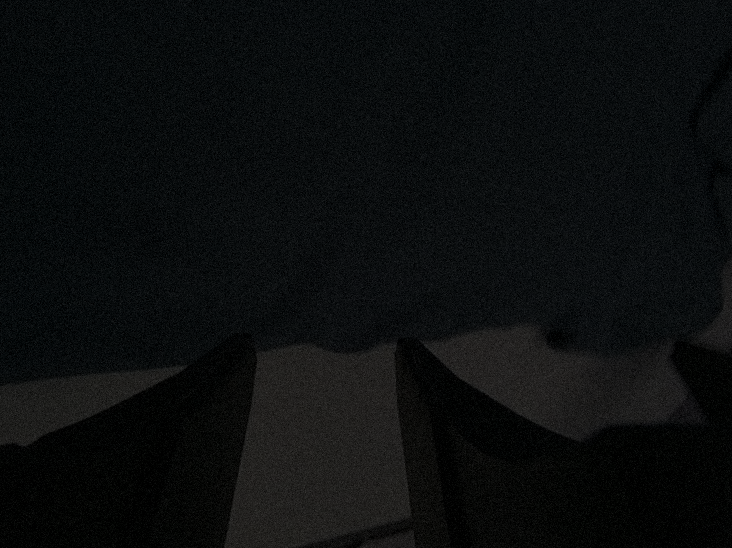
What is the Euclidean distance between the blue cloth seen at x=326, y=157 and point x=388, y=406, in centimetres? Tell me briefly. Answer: Around 18.0 cm.
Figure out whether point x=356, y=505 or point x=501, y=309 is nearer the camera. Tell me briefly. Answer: Should be point x=501, y=309.
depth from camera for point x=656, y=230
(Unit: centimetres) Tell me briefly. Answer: About 36.6 cm.
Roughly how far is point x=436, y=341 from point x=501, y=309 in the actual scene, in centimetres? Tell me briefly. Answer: Roughly 4.6 cm.
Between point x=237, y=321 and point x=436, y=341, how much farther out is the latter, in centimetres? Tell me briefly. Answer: Estimated 9.3 cm.
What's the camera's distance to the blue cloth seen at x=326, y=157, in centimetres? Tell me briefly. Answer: It's 19.0 cm away.
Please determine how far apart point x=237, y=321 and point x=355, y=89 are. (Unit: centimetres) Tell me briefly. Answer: Around 10.3 cm, point to point.
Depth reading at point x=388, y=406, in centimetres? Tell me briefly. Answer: It's about 31.5 cm away.
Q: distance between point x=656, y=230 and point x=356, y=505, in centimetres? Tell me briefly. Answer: That's roughly 29.1 cm.
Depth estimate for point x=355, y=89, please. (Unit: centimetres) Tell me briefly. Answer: 18.3 cm from the camera.
